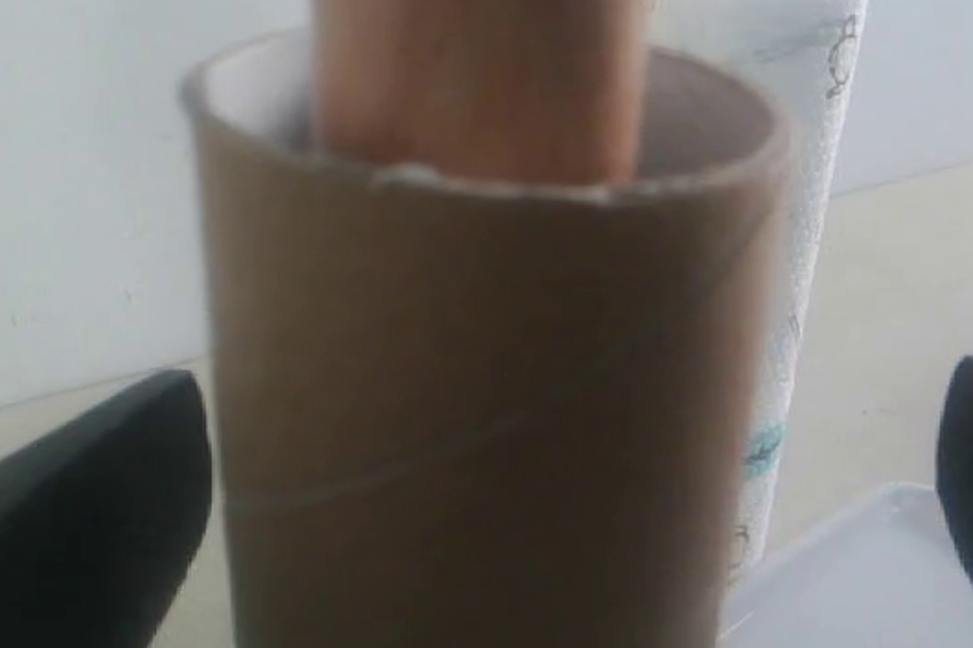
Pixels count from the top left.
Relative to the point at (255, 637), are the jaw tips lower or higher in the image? higher
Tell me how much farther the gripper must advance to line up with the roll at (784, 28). about 18.9 centimeters
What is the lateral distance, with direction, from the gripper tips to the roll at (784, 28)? right: 6.4 centimeters
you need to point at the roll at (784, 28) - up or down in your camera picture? up
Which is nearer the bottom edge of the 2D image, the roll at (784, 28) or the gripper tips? the gripper tips
